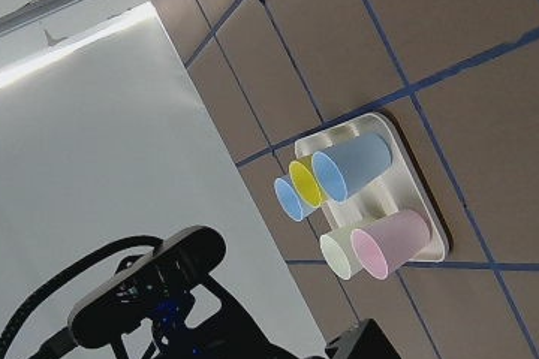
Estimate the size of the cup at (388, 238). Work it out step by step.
Physical span ≈ 10.0 cm
Edge pixels: (360, 261), (420, 213)
Span in pixels = √((420 − 360)² + (261 − 213)²) = 77 px
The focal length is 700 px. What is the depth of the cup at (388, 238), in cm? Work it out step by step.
Depth = focal length × physical span ÷ span in pixels = 700 × 10.0 ÷ 77 = 90.9 cm
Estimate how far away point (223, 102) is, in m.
1.38
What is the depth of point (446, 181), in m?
0.84
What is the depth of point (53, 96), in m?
2.28
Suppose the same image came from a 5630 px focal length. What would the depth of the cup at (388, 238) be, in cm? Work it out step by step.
Depth = focal length × physical span ÷ span in pixels = 5630 × 10.0 ÷ 77 = 731.2 cm
